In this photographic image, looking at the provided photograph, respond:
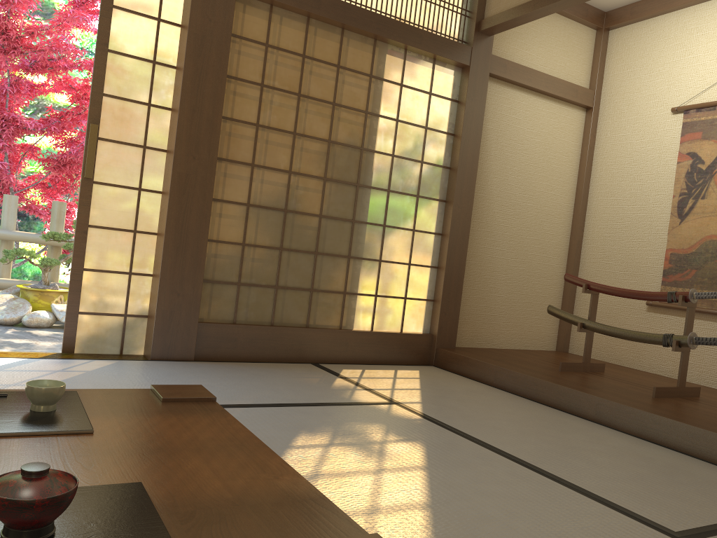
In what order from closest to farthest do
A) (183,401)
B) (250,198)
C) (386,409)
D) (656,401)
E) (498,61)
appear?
(183,401) < (386,409) < (656,401) < (250,198) < (498,61)

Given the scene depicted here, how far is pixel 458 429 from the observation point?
285 cm

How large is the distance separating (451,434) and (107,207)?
2.31 meters

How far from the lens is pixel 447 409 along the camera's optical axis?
127 inches

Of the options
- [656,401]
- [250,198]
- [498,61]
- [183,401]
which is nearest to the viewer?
[183,401]

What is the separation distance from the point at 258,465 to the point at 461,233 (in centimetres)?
371

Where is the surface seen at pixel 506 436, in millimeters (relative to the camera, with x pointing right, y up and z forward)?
(675, -761, 2829)

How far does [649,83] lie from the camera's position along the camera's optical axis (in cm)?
490

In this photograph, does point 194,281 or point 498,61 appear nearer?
point 194,281

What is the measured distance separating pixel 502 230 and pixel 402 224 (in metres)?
0.95

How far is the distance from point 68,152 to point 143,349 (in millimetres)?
3519

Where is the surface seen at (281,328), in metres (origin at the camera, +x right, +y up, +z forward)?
(-0.50, -0.38, 4.02)

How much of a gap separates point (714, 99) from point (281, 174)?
313 cm

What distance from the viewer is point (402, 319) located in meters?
4.54

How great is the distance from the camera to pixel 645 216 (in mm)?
4819

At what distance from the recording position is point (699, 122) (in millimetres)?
4493

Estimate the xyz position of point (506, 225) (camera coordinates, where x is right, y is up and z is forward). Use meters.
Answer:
(1.18, 0.34, 4.96)

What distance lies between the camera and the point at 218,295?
3.84 metres

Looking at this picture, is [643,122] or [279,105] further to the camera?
[643,122]

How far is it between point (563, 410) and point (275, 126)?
2.45 meters

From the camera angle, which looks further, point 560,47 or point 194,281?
point 560,47

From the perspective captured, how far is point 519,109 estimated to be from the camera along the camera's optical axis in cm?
493

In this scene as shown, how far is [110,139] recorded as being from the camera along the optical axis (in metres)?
3.56
